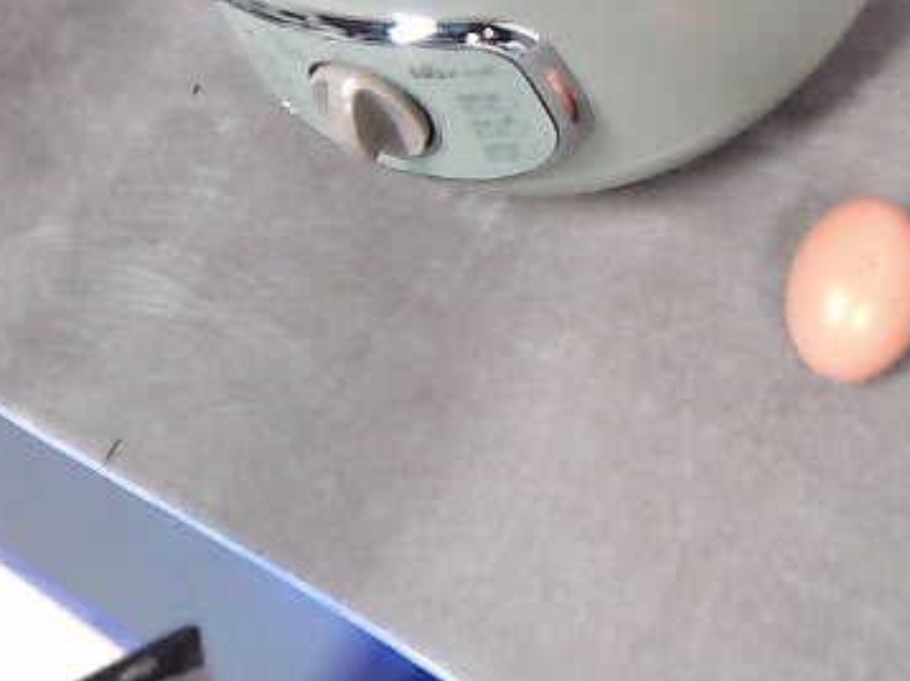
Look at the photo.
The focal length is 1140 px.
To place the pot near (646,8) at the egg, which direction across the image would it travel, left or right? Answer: right
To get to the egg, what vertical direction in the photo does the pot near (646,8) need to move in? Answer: down
